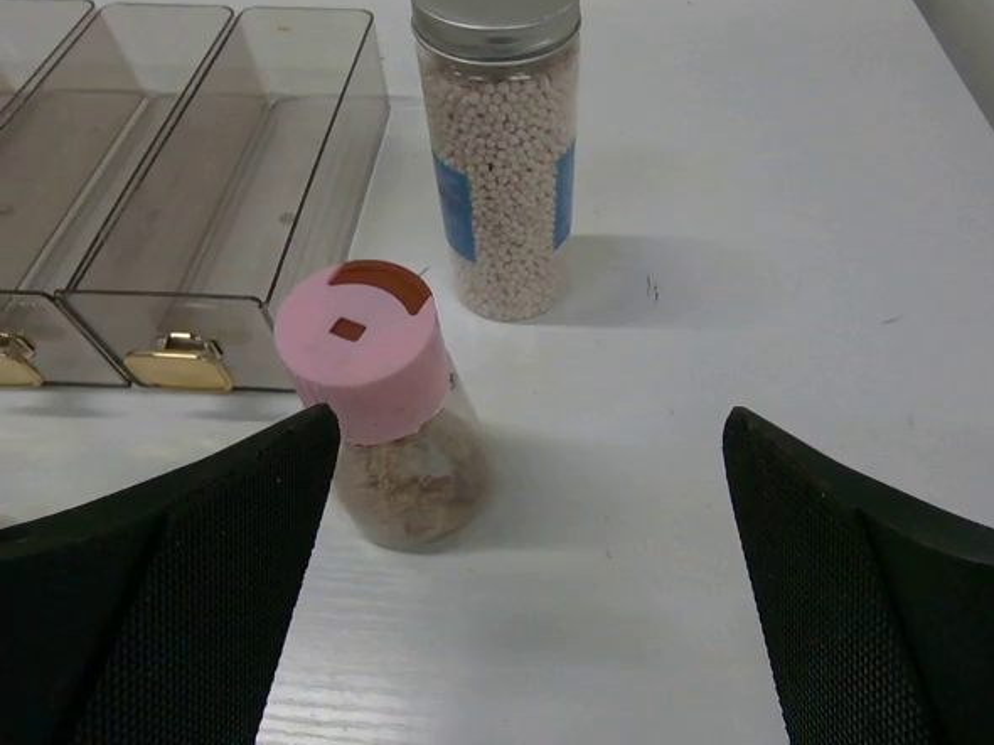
Which of the grey-lidded jar located at [496, 12] or the pink jar located at [358, 332] is nearest the gripper's fingertips?
The pink jar
